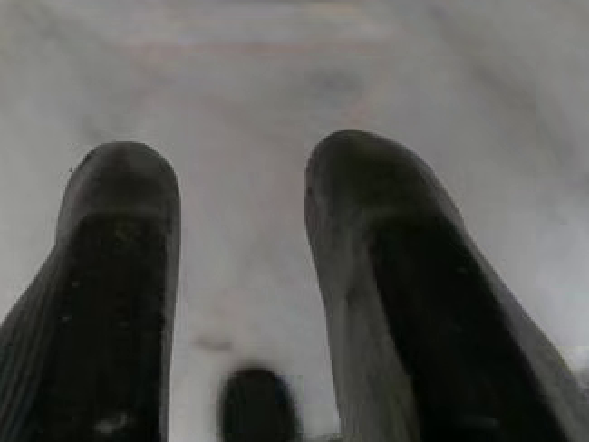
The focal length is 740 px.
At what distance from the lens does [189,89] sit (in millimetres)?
650

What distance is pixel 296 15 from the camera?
661 mm

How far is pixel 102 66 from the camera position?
64.6 cm

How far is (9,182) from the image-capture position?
634 millimetres

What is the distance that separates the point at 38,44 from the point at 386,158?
626 mm

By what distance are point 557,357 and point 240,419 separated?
57.5 cm

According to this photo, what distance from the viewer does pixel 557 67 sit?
68.4 centimetres

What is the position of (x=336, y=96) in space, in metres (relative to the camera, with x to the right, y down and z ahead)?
(0.035, -0.111, 0.659)

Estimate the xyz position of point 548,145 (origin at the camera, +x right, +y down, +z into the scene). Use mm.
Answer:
(220, -68, 677)

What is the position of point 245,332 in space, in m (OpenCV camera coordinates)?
(-0.044, 0.095, 0.643)

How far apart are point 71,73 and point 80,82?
1.2cm

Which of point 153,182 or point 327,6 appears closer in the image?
point 153,182

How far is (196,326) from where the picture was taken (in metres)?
0.641

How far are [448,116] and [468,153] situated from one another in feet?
0.118

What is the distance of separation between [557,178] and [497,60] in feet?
0.380

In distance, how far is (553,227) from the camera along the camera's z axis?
0.675 metres

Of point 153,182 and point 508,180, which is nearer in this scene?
point 153,182

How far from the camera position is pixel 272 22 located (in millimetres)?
659

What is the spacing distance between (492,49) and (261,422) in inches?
15.07

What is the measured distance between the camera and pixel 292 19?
0.661 m

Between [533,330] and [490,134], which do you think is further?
[490,134]
